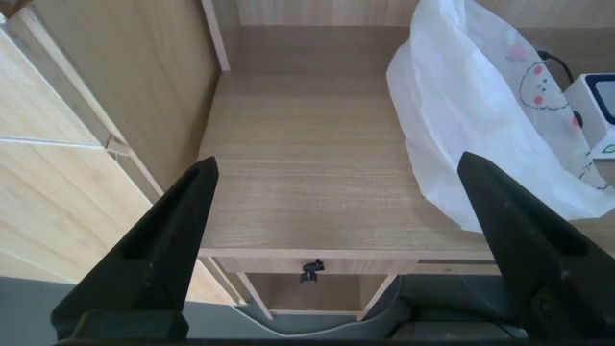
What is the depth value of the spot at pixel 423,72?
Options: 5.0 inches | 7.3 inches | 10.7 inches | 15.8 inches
15.8 inches
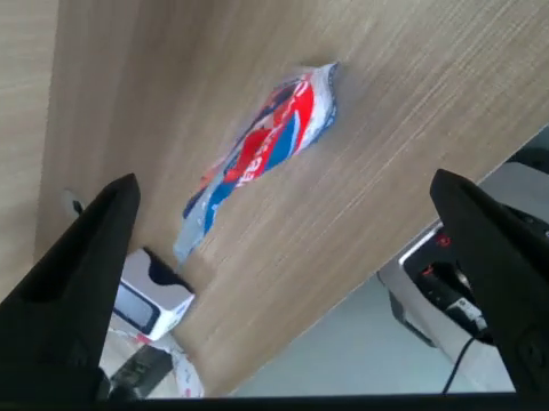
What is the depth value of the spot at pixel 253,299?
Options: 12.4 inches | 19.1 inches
19.1 inches
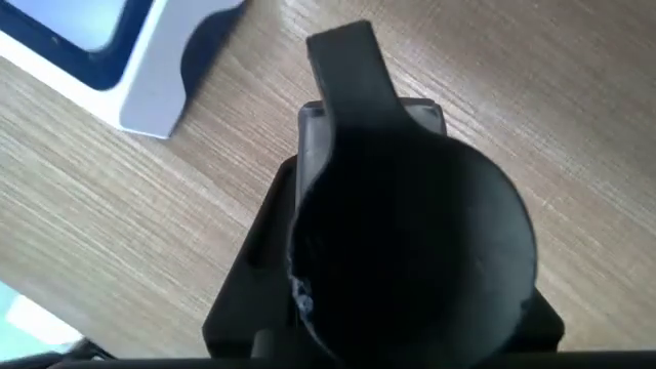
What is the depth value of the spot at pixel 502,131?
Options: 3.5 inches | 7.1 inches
7.1 inches
